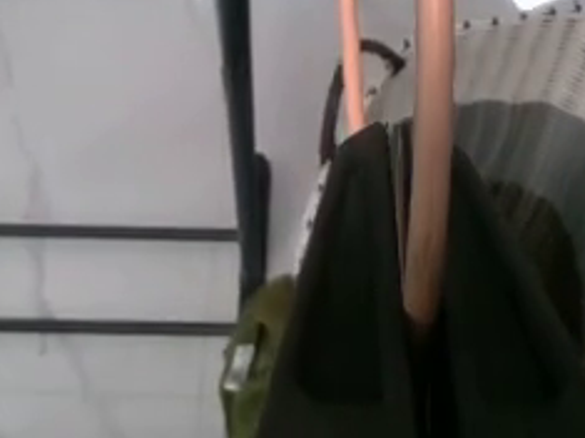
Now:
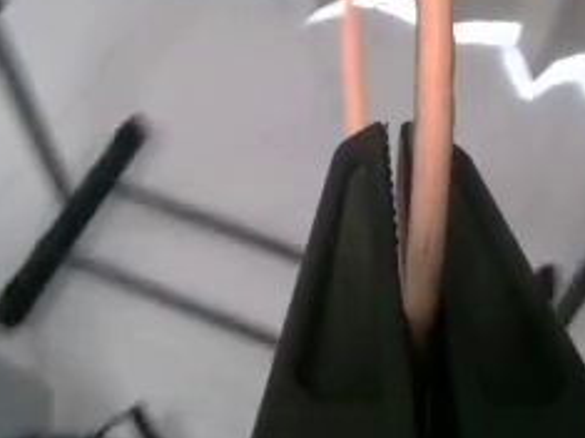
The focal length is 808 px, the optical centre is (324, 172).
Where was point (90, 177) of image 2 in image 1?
out of view
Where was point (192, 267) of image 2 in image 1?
out of view
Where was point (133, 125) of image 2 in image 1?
out of view
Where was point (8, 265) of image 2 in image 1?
out of view
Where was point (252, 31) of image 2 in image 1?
out of view
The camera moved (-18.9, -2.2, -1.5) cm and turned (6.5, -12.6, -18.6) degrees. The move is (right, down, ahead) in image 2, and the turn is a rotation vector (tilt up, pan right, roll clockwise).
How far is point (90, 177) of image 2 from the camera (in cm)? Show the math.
Same point in image 1: out of view, so can't triangulate
Estimated depth ≈ 129.0 cm
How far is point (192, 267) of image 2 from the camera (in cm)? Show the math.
Same point in image 1: out of view, so can't triangulate
Estimated depth ≈ 124.2 cm
